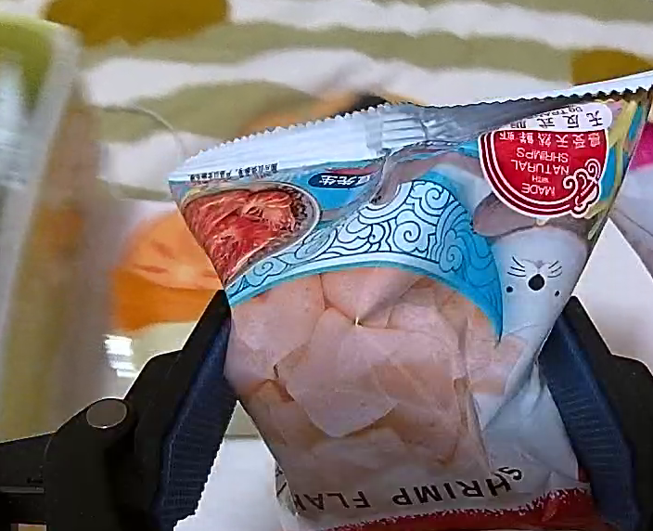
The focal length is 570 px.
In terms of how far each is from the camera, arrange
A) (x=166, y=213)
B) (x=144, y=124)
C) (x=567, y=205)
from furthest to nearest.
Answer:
(x=144, y=124)
(x=166, y=213)
(x=567, y=205)

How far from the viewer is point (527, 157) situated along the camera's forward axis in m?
0.089

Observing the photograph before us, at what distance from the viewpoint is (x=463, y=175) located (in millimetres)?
92

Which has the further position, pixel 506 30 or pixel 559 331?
pixel 506 30

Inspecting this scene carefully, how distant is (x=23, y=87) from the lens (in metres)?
0.280

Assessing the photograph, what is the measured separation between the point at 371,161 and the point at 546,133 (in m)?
0.031

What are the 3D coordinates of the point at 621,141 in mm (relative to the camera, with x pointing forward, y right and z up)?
(86, 50, 20)

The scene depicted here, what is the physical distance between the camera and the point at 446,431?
0.088 meters

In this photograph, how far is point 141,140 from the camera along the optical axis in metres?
0.568

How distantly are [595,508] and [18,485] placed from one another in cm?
9.1

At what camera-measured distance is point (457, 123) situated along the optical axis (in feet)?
0.308

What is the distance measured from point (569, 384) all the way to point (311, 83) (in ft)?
1.940

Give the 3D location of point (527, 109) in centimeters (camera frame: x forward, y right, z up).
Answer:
(9.0, 3.4, 2.6)

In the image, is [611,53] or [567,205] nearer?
[567,205]

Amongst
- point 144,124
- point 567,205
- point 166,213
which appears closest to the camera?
point 567,205

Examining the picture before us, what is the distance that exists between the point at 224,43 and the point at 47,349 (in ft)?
1.572

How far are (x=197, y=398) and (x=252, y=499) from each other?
8.51 inches

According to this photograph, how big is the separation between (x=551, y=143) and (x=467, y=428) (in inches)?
1.92

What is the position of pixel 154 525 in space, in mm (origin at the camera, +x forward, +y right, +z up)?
(72, -25, -37)

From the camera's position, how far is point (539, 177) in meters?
0.088

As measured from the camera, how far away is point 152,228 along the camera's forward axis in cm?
36.2

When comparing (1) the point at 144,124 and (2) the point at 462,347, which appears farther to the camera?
(1) the point at 144,124

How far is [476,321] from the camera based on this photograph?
8.8 cm
